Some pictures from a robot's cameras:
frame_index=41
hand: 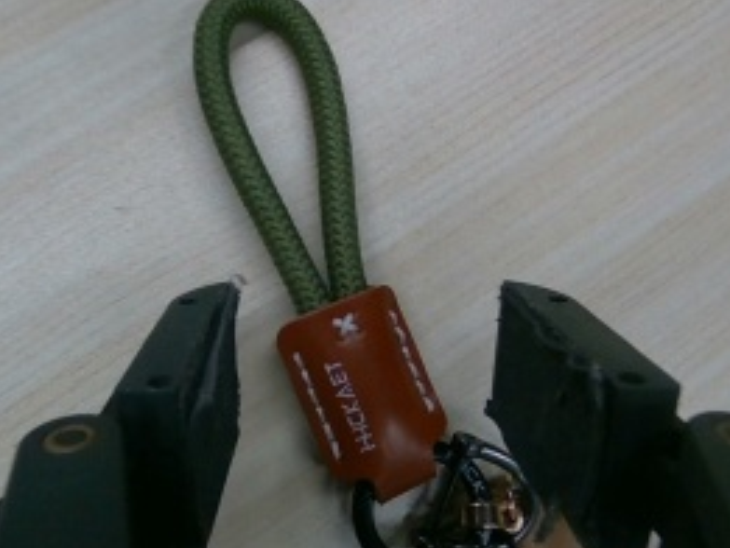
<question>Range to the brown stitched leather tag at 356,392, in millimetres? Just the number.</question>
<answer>117</answer>
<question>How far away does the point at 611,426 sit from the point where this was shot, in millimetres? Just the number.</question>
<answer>72</answer>
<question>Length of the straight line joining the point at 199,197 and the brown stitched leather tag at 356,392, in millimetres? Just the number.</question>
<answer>52</answer>
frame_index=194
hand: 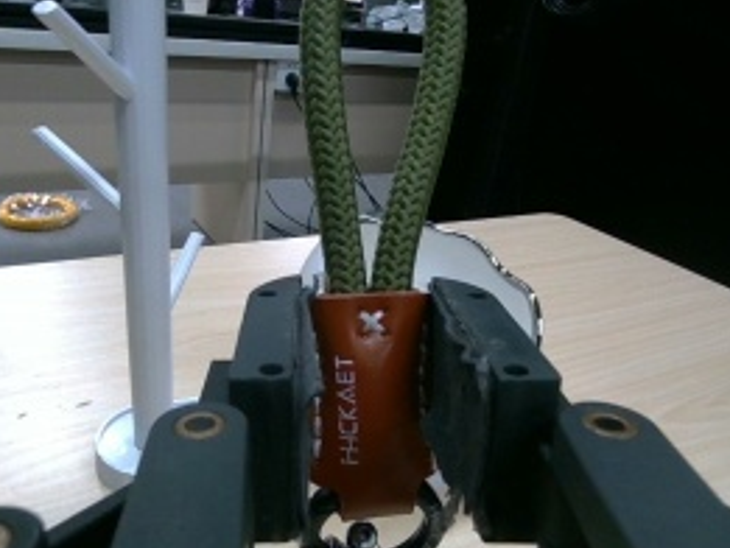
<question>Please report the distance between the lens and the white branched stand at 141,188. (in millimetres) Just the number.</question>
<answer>232</answer>
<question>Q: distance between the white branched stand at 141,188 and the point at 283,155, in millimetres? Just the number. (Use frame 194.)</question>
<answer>1487</answer>
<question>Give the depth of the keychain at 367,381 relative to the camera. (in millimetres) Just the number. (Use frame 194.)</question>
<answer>96</answer>
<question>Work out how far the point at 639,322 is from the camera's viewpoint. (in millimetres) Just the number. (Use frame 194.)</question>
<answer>531</answer>
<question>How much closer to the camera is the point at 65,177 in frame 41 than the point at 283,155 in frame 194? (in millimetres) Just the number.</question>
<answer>1561</answer>
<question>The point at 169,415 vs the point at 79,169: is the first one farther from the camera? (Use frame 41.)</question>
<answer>No</answer>
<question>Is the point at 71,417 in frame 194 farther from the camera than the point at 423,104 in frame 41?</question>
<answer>Yes</answer>
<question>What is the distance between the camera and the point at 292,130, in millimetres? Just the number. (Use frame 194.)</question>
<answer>1658</answer>
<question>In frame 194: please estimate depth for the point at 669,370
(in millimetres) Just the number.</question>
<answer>463</answer>
